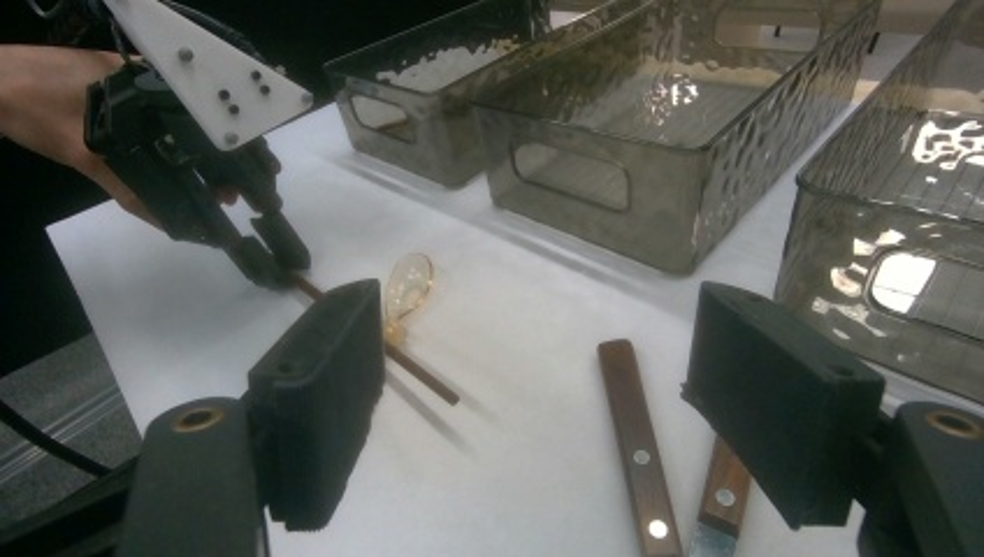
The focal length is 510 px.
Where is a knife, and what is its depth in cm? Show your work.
Position in the image: (725, 483)
Edge pixels: (704, 496), (744, 506)
Apparent size = √((744 - 704)² + (506 - 496)²) = 41 px
True size ≈ 1.3 cm
Distance from the camera = focal length × true size / apparent size = 510 × 1.3 / 41 = 16.2 cm
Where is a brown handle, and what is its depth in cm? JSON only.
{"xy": [616, 353], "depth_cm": 23.0}
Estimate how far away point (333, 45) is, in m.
1.04
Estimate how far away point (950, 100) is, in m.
0.34
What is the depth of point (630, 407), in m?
0.21
